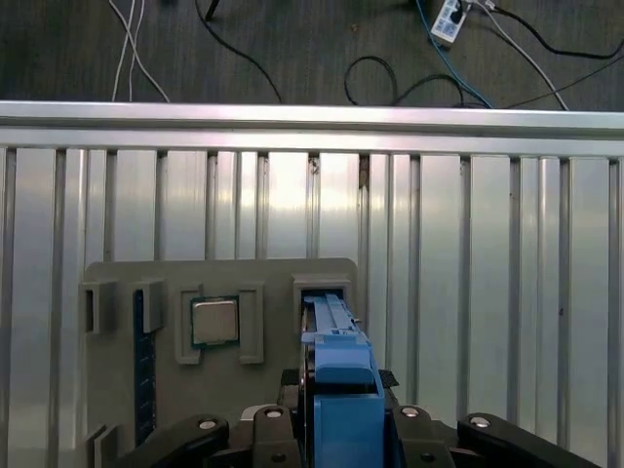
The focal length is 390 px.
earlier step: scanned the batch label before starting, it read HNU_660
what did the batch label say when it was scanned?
the batch label read HNU_660.
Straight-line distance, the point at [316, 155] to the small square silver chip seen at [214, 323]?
The distance is about 15.1 cm.
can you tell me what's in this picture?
a black gripper with a blue piece in the middle reaches over a grey fixture holding a square chip on a ridged metal surface, with cables on the dark floor behind.
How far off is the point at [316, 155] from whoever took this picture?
Approximately 30.9 cm.
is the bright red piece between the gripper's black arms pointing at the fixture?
that piece is blue, not red
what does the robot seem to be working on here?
it seems to be handling computer parts held in a grey fixture.
